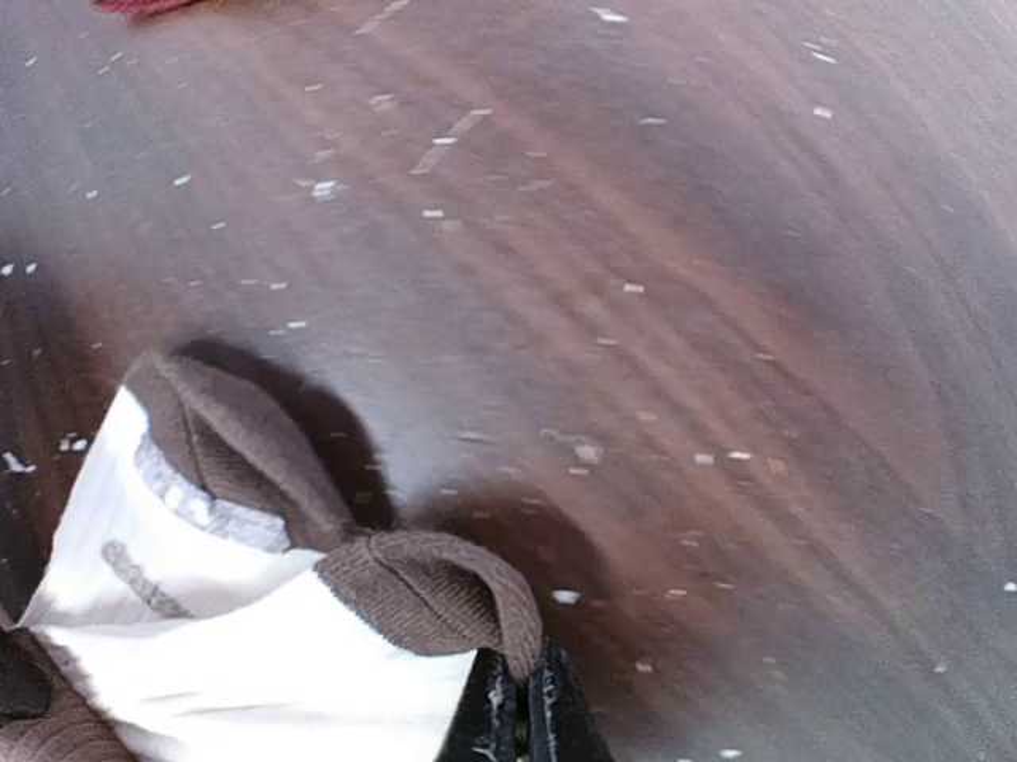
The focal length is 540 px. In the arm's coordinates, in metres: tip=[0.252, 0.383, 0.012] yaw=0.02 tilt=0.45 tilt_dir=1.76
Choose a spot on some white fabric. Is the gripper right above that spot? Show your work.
White fabric: at (274, 673)
Where the gripper would land: (525, 661)
Offset right in the image ≈ -0.048 m
Offset up in the image ≈ -0.003 m
Image right, in the arm's axes = (cos(yaw), sin(yaw)) = (cos(0.02), sin(0.02)) = (1.000, 0.020)
Image up, in the arm's axes = (-sin(yaw), cos(yaw)) = (-0.020, 1.000)
Move = offset right * image right + offset up * image up = -0.048 * (1.000, 0.020) + (-0.003) * (-0.020, 1.000) = (-0.048, -0.004) m
Target = tip + move = (0.252, 0.383) + (-0.048, -0.004) = (0.204, 0.379) m
Length of the move = sqrt((-0.048)^2 + (-0.004)^2) = 0.048 m
Lined up (within 0.02 m)? 0.048 >= 0.02, so no
